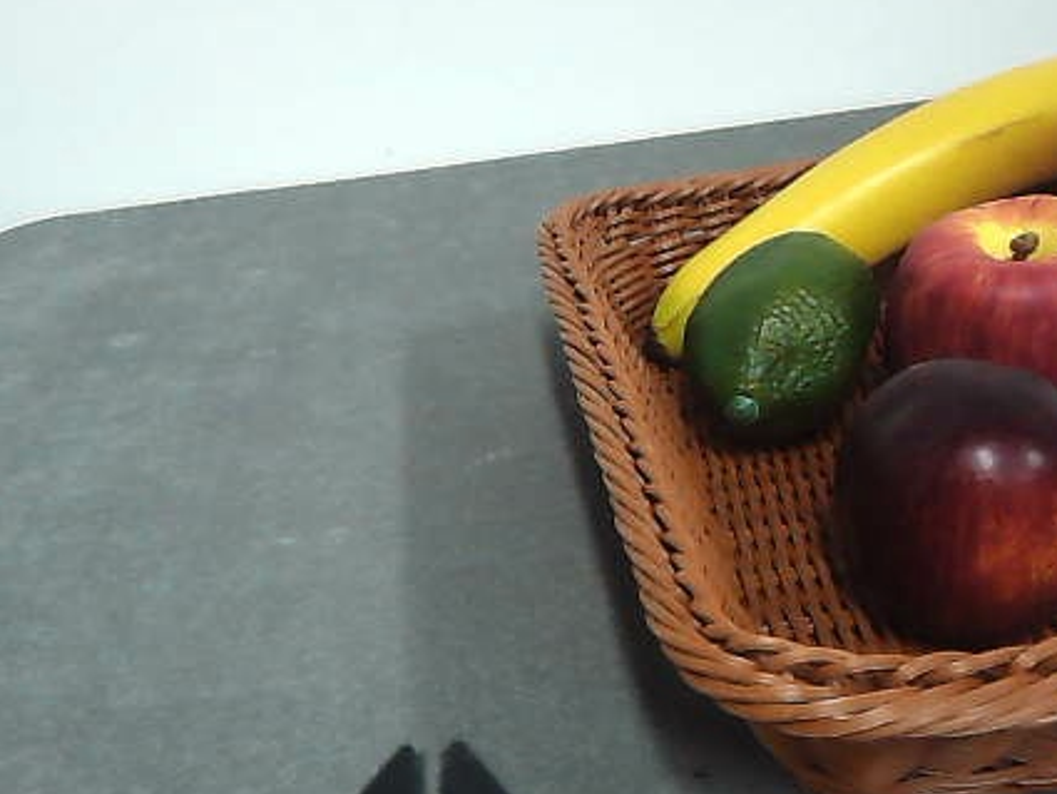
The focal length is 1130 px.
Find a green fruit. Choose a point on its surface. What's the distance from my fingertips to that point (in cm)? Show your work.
Where the fingertips would meet: at (443, 778), depth ≈ 12.3 cm
Green fruit: at (782, 324), depth ≈ 34.1 cm
Ahead = object depth − fingertip depth = 34.1 − 12.3 = 21.8 cm
Right of the fingertips ≈ 10.4 cm
Down from the fingertips ≈ -8.5 cm
Distance = √(ahead² + right² + down²) = √(21.8² + 10.4² + (-8.5)²) = 25.6 cm
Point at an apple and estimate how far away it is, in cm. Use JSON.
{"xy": [1030, 280], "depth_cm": 30.6}
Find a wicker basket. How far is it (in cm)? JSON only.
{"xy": [881, 723], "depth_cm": 20.3}
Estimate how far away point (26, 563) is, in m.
0.382
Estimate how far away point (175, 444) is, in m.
0.440
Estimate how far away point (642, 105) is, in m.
0.696
